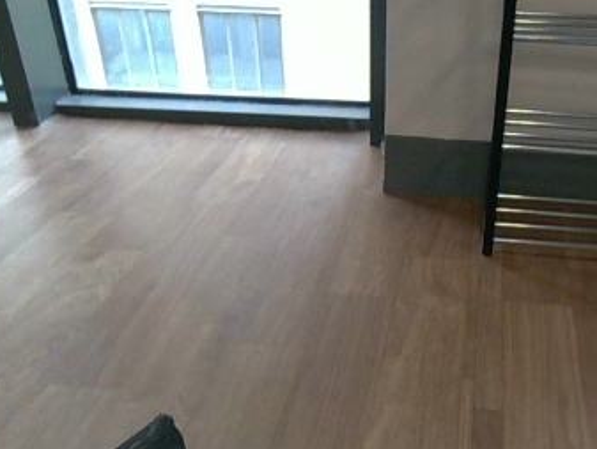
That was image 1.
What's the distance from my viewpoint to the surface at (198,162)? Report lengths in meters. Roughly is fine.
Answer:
1.6
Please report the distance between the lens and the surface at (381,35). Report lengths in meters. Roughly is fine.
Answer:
1.5
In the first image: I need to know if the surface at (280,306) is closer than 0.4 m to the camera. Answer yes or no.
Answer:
No
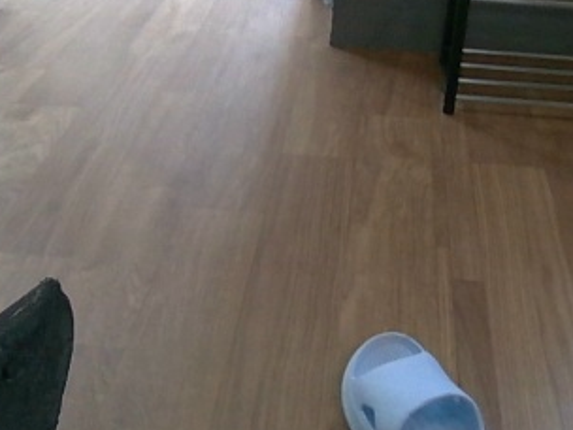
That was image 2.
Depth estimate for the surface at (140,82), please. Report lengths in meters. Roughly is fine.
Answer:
1.2
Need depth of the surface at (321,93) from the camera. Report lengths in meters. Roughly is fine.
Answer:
1.2
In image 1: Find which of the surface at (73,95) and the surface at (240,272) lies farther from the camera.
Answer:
surface at (73,95)
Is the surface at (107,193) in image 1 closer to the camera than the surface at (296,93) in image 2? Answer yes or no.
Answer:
No
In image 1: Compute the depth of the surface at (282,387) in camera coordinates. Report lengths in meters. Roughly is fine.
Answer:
0.9
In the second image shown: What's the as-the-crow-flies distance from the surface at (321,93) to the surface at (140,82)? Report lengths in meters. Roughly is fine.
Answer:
0.3
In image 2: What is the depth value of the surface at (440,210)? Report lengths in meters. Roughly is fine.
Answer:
0.9
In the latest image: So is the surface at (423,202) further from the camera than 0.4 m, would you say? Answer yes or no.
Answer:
Yes
